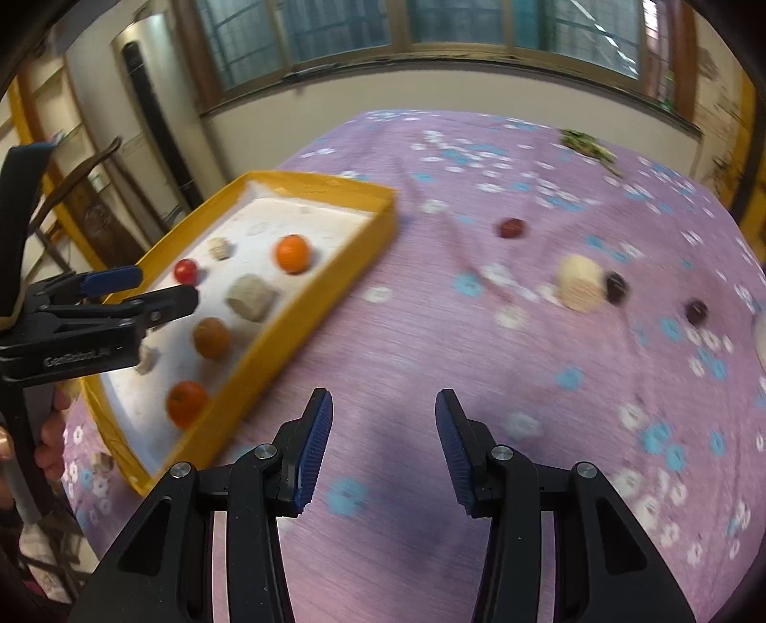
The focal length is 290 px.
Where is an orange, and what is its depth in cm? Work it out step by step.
Pixel: (291, 251)
Edges: (276, 263), (309, 246)
Apparent size = √((309 - 276)² + (263 - 246)²) = 37 px
Actual size ≈ 3.2 cm
Depth = focal length × actual size / apparent size = 290 × 3.2 / 37 = 25.1 cm
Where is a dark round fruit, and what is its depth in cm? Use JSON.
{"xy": [618, 291], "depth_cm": 17.5}
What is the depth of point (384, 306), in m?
0.220
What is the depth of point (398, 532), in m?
0.126
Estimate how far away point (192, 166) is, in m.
1.346
